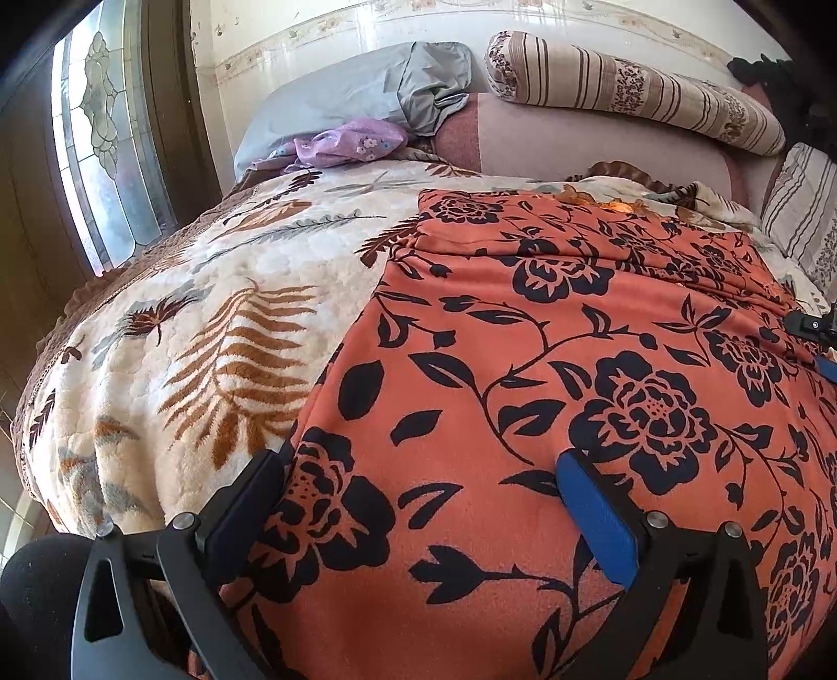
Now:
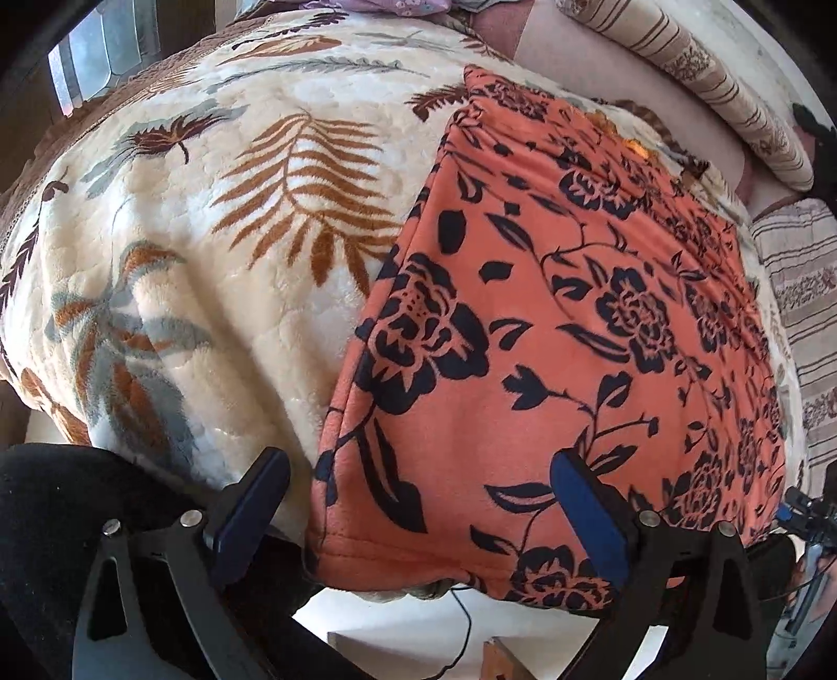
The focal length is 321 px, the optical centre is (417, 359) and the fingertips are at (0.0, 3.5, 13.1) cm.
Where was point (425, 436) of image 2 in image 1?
[312, 631]
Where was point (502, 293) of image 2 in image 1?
[421, 452]
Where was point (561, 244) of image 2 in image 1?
[515, 361]
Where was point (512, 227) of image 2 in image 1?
[444, 361]
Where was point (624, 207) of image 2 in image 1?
[599, 278]
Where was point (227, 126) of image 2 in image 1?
[194, 307]
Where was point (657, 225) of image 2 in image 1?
[654, 280]
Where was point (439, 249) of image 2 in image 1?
[341, 416]
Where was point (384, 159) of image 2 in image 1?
[313, 321]
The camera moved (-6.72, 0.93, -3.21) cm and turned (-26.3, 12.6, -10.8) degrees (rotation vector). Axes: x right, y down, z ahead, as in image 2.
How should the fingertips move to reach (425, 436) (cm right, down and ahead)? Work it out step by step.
Match in image 1: (312, 631)
Lens distortion: too large to triangulate
Depth ≈ 12.1 cm
Right of the camera = (x − centre x) × depth / focal length = (425 − 417) × 12.1 / 321 = 0.3 cm
Down from the camera = (y − centre y) × depth / focal length = (436 − 359) × 12.1 / 321 = 2.9 cm
From the fingertips = (right, down, depth) − fingertips = (0.3, 2.9, 12.1) − (0.0, 3.5, 13.1) = (0.3, -0.6, -1.0) cm
Between the fingers? yes
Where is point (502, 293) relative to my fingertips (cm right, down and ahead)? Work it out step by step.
Match in image 1: (421, 452)
Lens distortion: small
With the camera's turn undone = (421, 452) rotated by (26.3, -12.6, 10.8) degrees = (346, 294)
Shift in x = 346 − 502 = -156 px
Pixels from centre = 346 − 417 = -71 px
Depth = (focal length × move right − pixels from centre × move ahead) / shift = (321 × (-6.72) − (-71) × (-3.21)) / (-156) = (-2157.12 − 227.91) / (-156) = -2385.03 / (-156) = 15.3 cm
Right of the camera ≈ 4.2 cm
Down from the camera ≈ -3.3 cm
From the fingertips = (right, down, depth) − fingertips = (4.2, -3.3, 15.3) − (0.0, 3.5, 13.1) = (4.2, -6.8, 2.2) cm
Between the fingers? no
